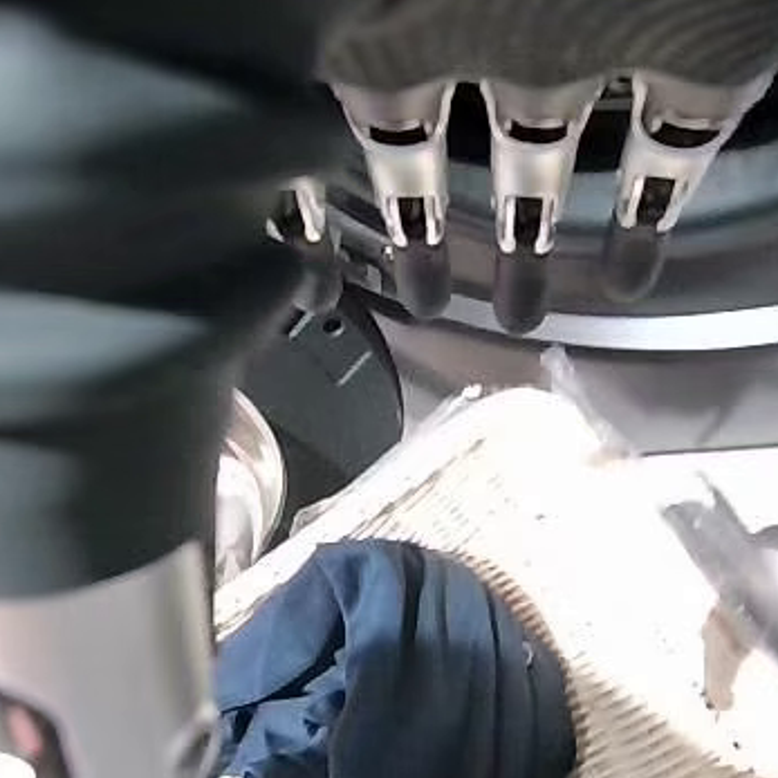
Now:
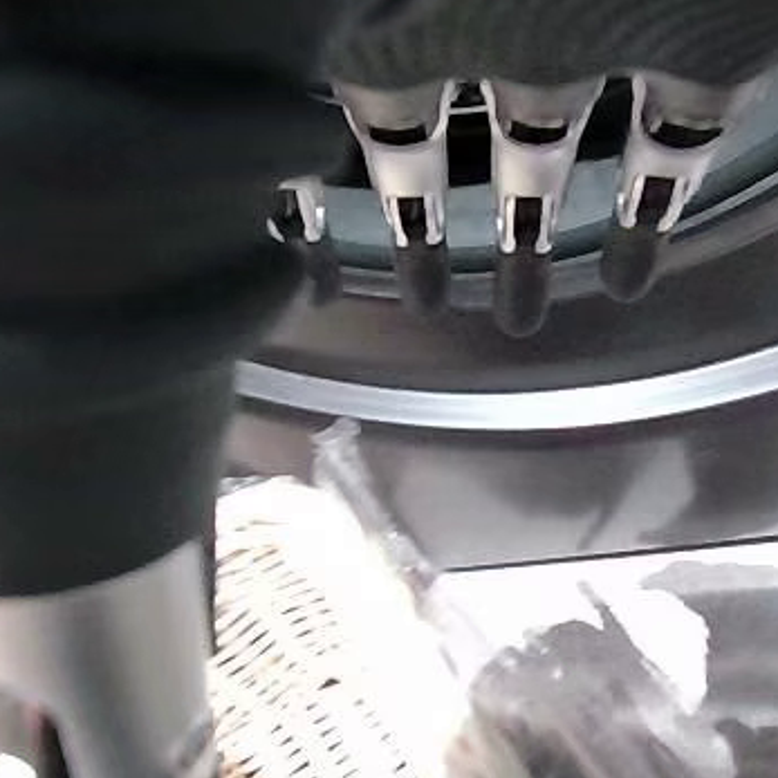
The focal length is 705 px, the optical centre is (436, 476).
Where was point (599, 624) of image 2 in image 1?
[712, 505]
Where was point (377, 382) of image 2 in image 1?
[548, 314]
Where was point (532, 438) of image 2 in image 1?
[667, 358]
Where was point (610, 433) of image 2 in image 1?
[730, 353]
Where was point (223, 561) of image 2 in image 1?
[463, 449]
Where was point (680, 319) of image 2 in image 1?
out of view
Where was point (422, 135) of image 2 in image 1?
on the gripper
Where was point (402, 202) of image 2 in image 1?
on the gripper
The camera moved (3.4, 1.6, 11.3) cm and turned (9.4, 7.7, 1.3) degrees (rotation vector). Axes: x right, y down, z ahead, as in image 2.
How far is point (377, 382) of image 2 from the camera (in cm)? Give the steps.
Same point in image 1: (548, 314)
Lens distortion: small
Corrected for the turn = (548, 314) rotated by (-9.4, -7.7, -1.3) degrees = (448, 432)
Shift in x = 448 - 377 = 71 px
Pixels from centre = 448 - 436 = 12 px
Depth = (focal length · move right - pixels from centre · move ahead) / shift = (705 · 3.4 - 12 · 11.3) / 71 = (2397 - 135.6) / 71 = 2261.4 / 71 = 31.9 cm
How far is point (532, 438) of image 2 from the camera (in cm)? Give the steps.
Same point in image 1: (667, 358)
Lens distortion: small
Corrected for the turn = (667, 358) rotated by (-9.4, -7.7, -1.3) degrees = (562, 473)
Shift in y = 473 - 438 = 35 px
Pixels from centre = 473 - 476 = -3 px
Depth = (focal length · move down - pixels from centre · move ahead) / shift = (705 · 1.6 - (-3) · 11.3) / 35 = (1128 - (-33.9)) / 35 = 1161.9 / 35 = 33.2 cm
